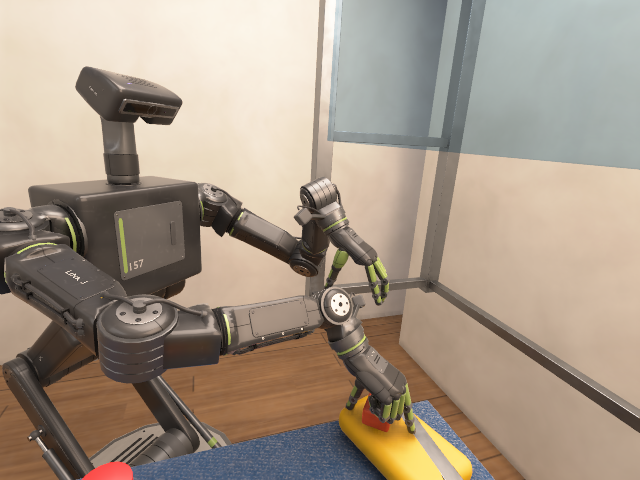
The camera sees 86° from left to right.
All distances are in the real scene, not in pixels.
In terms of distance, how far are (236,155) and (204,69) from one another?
0.443 metres

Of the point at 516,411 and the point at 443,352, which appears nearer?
the point at 516,411

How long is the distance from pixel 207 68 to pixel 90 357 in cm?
140.9

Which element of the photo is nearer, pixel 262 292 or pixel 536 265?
pixel 536 265

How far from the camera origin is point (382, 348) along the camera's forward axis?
2174 millimetres

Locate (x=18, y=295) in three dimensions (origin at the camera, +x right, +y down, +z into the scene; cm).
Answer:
(-43.9, 8.1, 50.0)

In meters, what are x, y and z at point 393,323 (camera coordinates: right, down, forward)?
(0.531, 0.603, 2.479)

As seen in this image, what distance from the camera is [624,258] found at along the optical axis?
1.017 m

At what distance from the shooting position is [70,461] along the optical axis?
864 mm

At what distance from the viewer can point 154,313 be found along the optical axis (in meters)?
0.432

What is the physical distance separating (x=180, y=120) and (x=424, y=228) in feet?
4.668

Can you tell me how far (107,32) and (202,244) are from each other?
1.096m

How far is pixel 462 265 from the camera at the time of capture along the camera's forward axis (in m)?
1.655

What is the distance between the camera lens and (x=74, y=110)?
1607 mm

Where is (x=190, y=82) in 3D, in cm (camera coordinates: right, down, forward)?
(-65.1, -79.2, 172.4)

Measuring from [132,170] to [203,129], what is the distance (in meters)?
1.191

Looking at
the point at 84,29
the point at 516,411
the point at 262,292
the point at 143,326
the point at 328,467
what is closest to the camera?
the point at 143,326

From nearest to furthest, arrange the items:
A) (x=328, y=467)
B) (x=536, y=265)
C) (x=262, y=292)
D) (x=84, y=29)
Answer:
(x=328, y=467) → (x=536, y=265) → (x=84, y=29) → (x=262, y=292)

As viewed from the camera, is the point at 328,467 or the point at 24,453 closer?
the point at 328,467

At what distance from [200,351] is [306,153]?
5.581 feet

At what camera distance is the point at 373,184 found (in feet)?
7.279

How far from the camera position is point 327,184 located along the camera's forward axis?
713 millimetres

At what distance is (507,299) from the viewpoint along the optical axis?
141.7 cm
